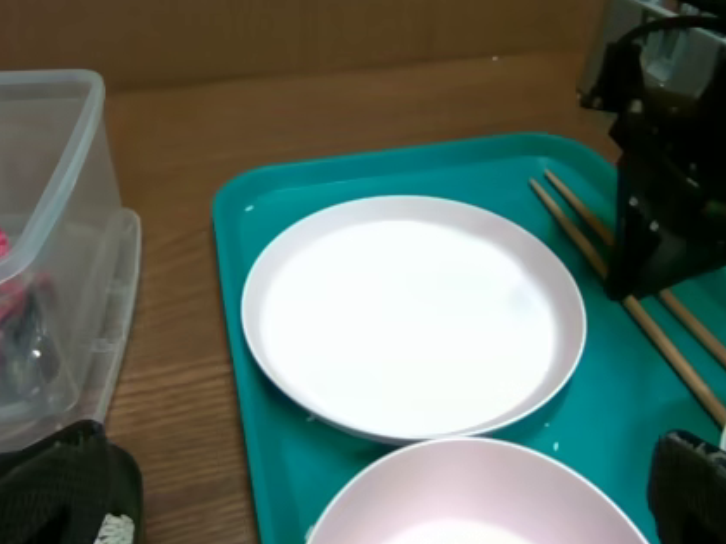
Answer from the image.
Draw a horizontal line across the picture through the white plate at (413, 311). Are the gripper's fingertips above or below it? Below
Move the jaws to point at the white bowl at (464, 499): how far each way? 3.2 centimetres to the right and 10.7 centimetres down
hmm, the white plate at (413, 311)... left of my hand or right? Right
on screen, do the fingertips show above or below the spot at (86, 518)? Above
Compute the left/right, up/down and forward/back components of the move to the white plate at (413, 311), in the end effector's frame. 1.8 centimetres to the right, 9.9 centimetres down and 20.4 centimetres forward
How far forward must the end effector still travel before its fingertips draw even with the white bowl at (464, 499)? ~8.0 centimetres
